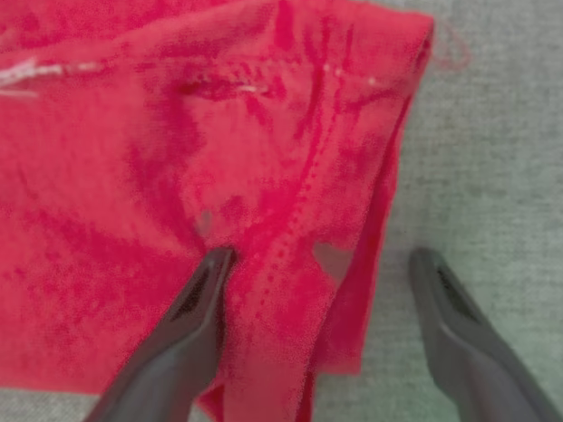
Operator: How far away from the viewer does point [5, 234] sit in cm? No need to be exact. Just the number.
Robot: 10
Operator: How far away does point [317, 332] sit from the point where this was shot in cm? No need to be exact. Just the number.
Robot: 9
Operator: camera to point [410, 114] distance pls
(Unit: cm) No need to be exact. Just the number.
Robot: 9
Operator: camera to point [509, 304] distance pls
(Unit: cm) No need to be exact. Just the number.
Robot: 9
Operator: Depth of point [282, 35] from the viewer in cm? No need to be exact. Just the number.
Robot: 9
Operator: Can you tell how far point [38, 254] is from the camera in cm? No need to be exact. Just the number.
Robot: 10
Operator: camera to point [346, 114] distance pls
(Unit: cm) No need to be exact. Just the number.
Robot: 9
